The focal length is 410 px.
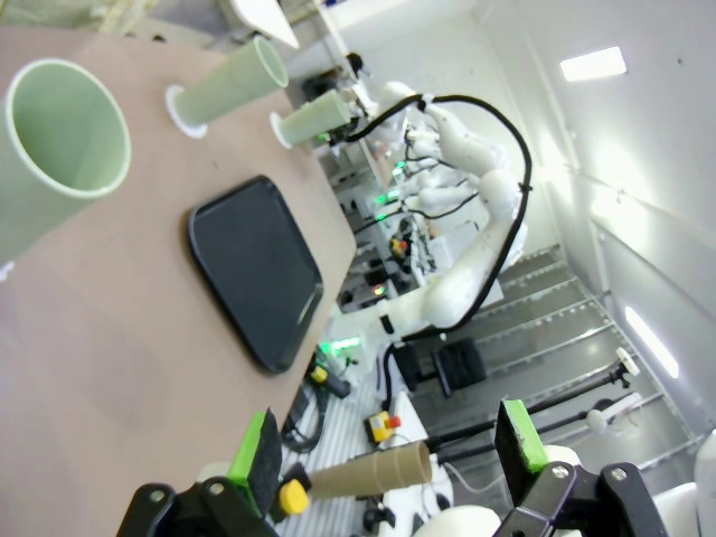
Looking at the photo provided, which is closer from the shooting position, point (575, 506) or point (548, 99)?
point (575, 506)

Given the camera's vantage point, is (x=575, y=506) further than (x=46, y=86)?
No

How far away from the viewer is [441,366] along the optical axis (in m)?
3.529

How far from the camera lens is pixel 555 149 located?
11.881 feet

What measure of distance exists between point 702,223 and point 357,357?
2.055 metres

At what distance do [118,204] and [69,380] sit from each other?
0.202 metres

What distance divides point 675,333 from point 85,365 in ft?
10.448

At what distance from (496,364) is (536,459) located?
3.929 metres

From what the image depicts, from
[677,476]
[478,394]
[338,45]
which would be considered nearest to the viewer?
[677,476]

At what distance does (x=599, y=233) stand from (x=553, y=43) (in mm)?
1710

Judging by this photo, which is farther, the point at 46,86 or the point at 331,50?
the point at 331,50

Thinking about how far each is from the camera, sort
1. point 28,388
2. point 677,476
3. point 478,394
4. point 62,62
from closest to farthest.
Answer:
point 62,62
point 28,388
point 677,476
point 478,394

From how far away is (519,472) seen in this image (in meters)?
0.099

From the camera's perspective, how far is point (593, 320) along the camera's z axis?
3.510m

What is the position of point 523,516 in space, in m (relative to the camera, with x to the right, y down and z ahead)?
(0.035, 0.051, 0.070)

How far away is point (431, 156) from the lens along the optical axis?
237.5 cm

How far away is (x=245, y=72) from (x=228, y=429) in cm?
46.3

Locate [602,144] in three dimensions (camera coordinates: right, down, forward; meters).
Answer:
(1.849, -0.978, 2.599)

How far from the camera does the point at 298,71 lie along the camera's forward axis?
13.136 ft

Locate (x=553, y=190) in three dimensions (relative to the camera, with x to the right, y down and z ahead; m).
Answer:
(2.159, -0.923, 4.103)

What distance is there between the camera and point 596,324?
3.444 m

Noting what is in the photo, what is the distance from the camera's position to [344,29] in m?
3.400

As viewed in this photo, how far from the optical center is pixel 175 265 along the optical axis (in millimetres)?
446
